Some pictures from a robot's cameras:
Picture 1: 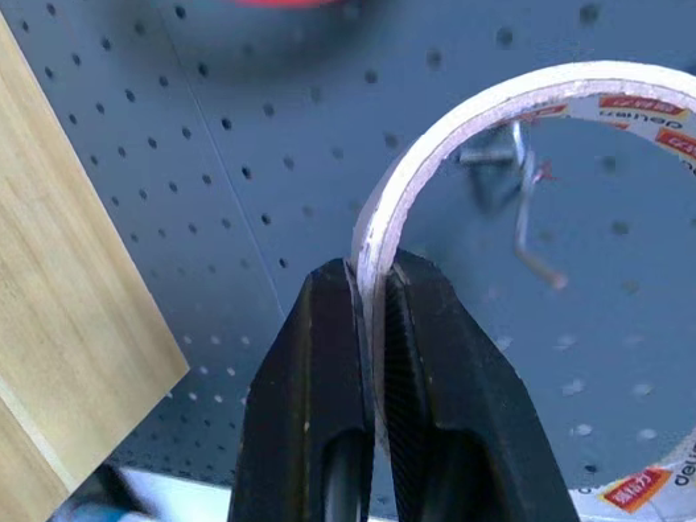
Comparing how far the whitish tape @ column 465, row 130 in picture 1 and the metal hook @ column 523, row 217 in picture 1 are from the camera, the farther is the metal hook.
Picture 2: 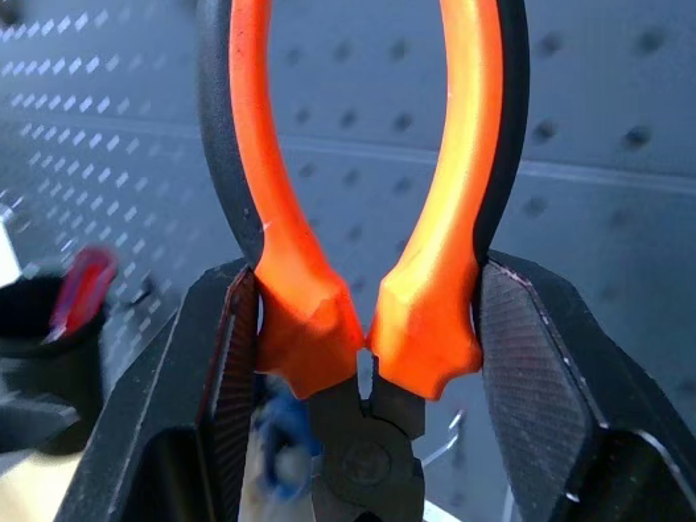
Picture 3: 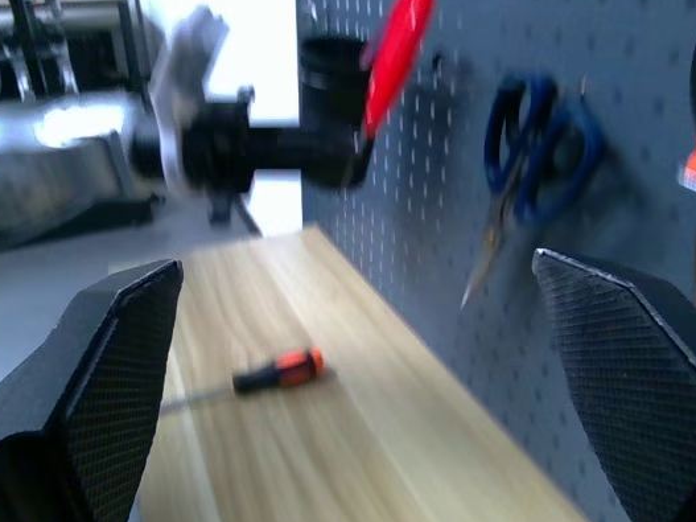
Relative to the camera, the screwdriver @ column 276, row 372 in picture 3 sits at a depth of 18.7 in.
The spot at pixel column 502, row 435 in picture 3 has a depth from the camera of 17.3 in.
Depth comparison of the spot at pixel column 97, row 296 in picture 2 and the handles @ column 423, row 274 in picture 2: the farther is the spot at pixel column 97, row 296 in picture 2.
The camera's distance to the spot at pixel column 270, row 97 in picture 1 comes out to 8.6 in.
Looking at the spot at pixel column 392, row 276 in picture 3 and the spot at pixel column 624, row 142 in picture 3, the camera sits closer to the spot at pixel column 624, row 142 in picture 3.
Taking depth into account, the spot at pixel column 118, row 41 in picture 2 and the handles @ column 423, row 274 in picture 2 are 11.1 in apart.
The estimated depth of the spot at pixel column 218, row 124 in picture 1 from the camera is 9.3 in.
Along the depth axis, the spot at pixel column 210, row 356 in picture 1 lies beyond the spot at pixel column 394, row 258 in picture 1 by 9.7 in.
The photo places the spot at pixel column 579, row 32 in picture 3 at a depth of 11.4 in.
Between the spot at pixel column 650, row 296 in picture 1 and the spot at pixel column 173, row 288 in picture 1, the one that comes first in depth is the spot at pixel column 650, row 296 in picture 1.
